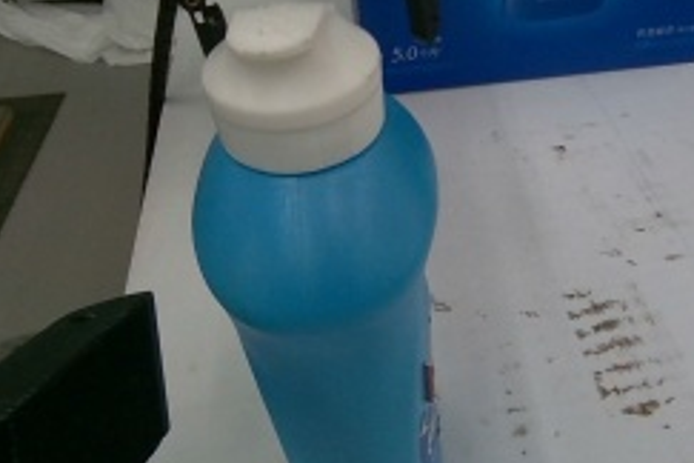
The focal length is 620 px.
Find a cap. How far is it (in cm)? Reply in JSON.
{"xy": [292, 81], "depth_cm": 10.3}
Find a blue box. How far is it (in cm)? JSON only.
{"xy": [486, 10], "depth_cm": 39.4}
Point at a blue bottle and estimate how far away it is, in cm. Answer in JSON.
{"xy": [318, 184], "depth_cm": 11.3}
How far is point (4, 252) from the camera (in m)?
1.260
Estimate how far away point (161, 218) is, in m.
0.365
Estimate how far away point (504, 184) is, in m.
0.367
